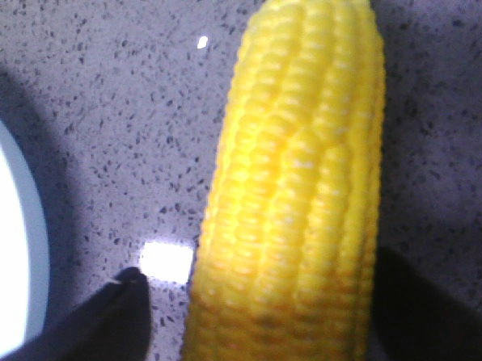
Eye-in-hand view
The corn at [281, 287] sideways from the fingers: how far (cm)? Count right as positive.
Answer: 0.3
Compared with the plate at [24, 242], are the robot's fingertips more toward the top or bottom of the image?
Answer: bottom
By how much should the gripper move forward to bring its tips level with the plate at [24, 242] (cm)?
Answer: 2.5
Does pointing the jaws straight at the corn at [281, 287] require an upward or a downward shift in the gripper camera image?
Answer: up
